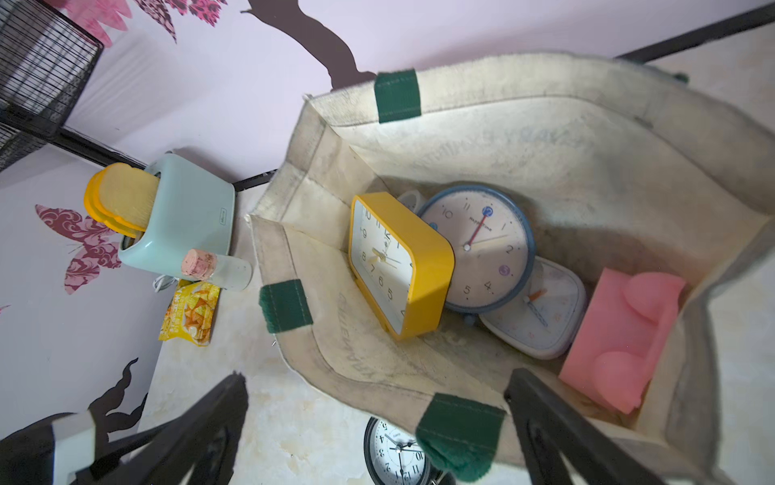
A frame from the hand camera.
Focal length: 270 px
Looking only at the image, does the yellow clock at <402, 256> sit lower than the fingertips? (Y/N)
N
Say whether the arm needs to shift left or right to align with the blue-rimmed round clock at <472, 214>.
right
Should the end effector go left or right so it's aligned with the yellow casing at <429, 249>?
right
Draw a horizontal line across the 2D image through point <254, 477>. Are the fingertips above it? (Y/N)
Y
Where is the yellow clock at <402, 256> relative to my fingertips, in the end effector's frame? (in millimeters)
right by 21mm, down by 41mm, forward by 152mm
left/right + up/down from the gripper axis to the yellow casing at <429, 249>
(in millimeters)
right by 43mm, down by 30mm
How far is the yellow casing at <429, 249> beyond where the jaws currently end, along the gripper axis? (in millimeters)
144mm
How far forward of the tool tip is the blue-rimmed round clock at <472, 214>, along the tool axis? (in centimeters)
20.8cm
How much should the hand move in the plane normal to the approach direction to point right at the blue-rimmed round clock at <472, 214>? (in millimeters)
right by 100mm, down by 26mm
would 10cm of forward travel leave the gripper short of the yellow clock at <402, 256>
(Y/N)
Y
